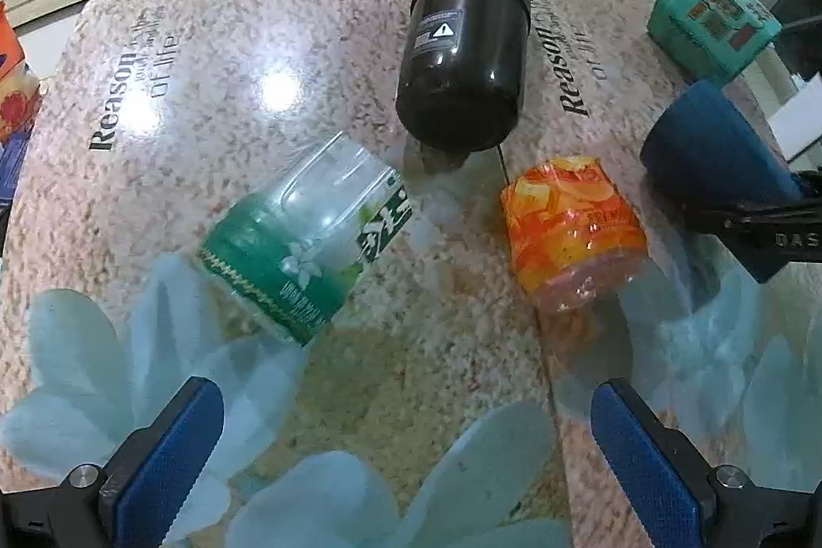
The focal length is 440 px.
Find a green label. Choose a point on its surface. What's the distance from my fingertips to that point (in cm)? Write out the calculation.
Where the fingertips would meet: pixel (413, 370), depth ≈ 13.1 cm
Green label: pixel (309, 239), depth ≈ 15.8 cm
Forward = object depth - fingertip depth = 15.8 - 13.1 = 2.7 cm
Right of the fingertips ≈ -3.8 cm
Down from the fingertips ≈ -4.1 cm
Straight-line distance = √(forward² + right² + down²) = √(2.7² + (-3.8)² + (-4.1)²) = 6.2 cm
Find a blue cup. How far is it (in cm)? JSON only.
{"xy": [707, 153], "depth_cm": 20.4}
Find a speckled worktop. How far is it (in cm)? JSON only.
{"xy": [252, 67], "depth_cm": 25.7}
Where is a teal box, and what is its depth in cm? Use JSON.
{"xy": [711, 27], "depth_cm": 25.8}
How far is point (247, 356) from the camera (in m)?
0.198
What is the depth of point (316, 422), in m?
0.193
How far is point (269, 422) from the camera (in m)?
0.189
